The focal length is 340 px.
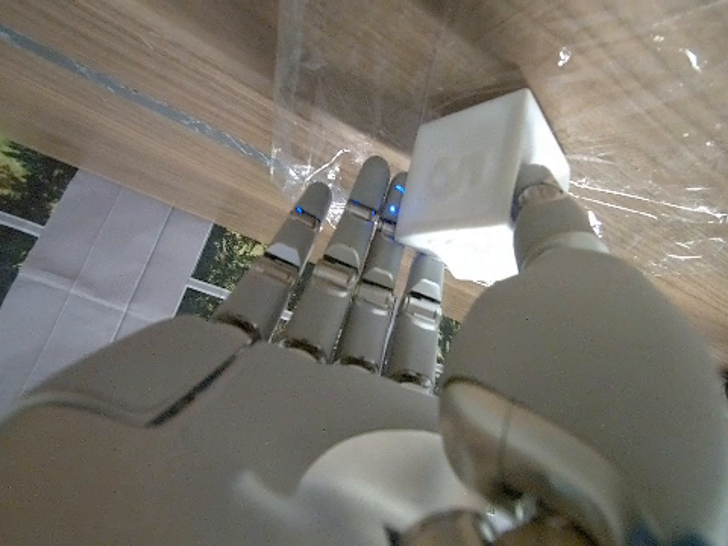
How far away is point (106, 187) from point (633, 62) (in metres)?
0.537

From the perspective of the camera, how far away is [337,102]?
0.584ft

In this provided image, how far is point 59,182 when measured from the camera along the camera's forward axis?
448mm

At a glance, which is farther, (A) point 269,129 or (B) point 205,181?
(B) point 205,181

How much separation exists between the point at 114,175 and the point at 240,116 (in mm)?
295

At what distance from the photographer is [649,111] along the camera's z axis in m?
0.117

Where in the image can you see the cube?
(481, 179)

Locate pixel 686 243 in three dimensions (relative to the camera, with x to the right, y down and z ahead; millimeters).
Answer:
(190, -16, 177)

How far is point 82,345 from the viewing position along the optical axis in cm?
43.8

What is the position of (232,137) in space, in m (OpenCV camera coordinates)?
(-0.089, -0.087, 0.251)

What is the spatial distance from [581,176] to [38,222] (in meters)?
0.552

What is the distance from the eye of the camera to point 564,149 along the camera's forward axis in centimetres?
14.8

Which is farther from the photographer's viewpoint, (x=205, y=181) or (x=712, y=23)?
(x=205, y=181)

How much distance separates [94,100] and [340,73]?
0.702 feet

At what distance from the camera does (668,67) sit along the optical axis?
102mm

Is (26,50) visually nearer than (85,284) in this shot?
Yes

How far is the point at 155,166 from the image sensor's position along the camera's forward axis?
14.05 inches

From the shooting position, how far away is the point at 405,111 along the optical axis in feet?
0.543
